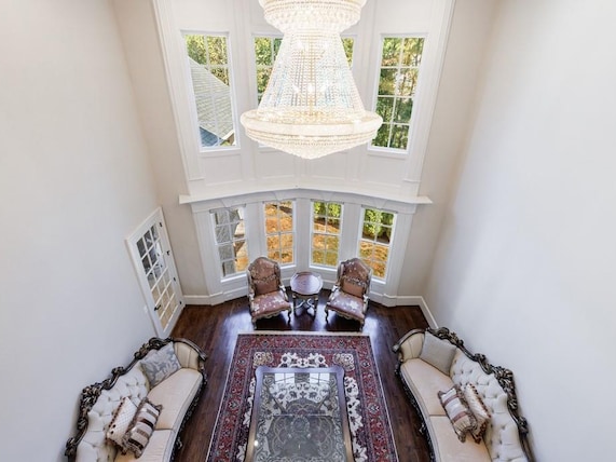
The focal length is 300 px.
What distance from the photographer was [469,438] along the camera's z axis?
3.35 metres

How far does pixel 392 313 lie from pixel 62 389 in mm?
4901

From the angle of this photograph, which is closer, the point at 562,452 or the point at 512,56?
the point at 562,452

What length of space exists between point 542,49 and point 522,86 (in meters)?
0.35

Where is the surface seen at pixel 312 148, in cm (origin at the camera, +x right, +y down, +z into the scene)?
(3, -62, 225)

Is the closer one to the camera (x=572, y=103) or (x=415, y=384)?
(x=572, y=103)

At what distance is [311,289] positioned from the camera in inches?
209

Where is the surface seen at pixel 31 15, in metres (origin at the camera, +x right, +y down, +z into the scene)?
(-2.33, -1.81, 2.45)

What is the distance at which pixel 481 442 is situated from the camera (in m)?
3.33

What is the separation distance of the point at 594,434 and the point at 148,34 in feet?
19.5

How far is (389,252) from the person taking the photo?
5421mm

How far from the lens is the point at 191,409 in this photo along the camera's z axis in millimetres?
3807

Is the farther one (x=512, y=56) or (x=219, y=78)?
(x=219, y=78)

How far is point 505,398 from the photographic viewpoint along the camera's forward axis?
125 inches

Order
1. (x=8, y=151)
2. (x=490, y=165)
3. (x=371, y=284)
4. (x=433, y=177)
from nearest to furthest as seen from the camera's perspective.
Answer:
(x=8, y=151), (x=490, y=165), (x=433, y=177), (x=371, y=284)

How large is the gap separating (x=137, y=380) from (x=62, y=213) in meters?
2.16

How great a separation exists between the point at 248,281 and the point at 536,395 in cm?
413

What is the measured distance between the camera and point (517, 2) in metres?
3.32

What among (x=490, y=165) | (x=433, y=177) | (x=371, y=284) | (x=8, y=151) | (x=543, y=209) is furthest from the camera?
(x=371, y=284)

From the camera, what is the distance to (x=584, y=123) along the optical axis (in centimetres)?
245

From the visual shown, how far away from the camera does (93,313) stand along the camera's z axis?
315cm

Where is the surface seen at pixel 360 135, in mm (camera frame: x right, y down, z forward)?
(386, -702, 2194)

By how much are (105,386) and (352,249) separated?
420 centimetres
